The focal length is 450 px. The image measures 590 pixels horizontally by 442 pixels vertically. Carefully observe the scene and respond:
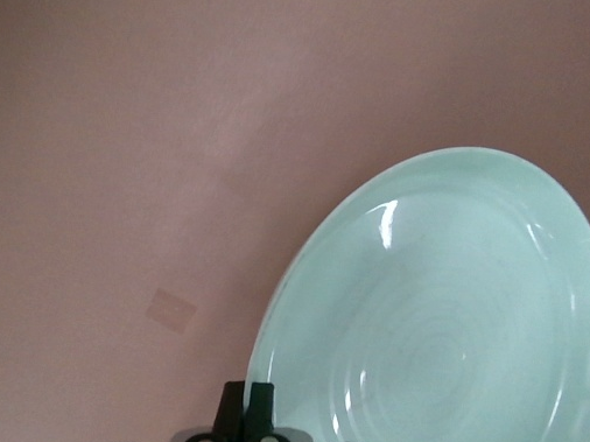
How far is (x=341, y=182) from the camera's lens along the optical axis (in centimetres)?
29.0

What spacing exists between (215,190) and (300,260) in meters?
0.133

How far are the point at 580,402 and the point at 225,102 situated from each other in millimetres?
246

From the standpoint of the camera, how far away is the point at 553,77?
28.4 cm

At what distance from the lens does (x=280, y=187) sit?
0.289 metres

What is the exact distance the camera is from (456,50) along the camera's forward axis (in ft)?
0.917

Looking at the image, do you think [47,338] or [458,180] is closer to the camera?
[458,180]

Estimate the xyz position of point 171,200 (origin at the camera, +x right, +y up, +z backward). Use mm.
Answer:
(-79, 13, -287)

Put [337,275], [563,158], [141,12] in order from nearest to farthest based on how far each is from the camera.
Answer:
[337,275], [141,12], [563,158]

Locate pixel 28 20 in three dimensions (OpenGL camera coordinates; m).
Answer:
(-0.162, 0.122, -0.269)

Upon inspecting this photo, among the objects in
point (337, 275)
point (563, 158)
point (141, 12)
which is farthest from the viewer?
point (563, 158)

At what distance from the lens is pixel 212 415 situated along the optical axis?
1.025 ft

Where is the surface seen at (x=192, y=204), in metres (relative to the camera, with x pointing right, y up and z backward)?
(-0.066, 0.010, -0.288)

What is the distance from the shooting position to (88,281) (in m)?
0.294

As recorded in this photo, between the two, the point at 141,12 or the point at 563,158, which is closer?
the point at 141,12

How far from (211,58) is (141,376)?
8.51 inches

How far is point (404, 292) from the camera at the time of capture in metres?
0.185

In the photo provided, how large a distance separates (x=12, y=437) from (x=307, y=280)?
11.19 inches

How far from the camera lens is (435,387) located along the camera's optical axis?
195 millimetres

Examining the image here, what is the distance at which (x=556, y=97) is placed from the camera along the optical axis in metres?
0.286

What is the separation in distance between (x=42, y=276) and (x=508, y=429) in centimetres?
28.7

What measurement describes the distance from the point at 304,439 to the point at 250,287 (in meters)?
0.146

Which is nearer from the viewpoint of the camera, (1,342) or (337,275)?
(337,275)
